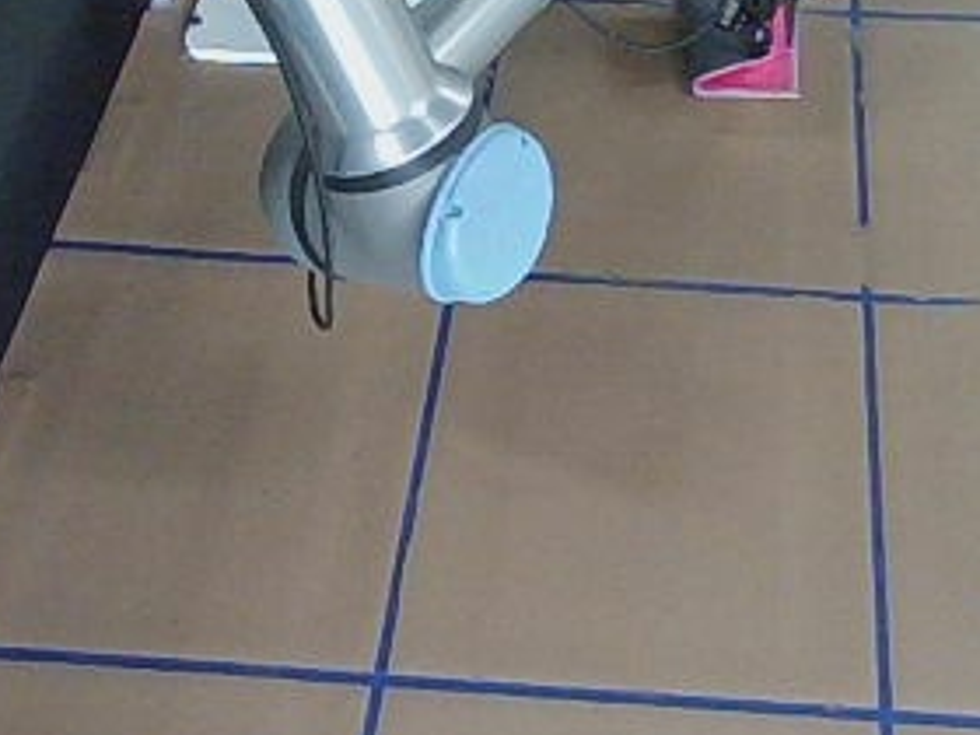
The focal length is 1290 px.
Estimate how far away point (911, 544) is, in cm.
108.7
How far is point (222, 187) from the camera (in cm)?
131.2
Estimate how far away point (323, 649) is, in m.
1.03
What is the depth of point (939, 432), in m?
1.15
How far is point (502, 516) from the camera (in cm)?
110.2
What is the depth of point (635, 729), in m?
1.00
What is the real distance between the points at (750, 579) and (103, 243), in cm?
70.9
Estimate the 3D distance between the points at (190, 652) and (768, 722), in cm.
46.2
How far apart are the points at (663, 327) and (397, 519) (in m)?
0.30
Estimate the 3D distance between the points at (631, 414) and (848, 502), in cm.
20.5
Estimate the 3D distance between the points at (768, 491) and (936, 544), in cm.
14.7
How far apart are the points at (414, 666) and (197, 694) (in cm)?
16.9
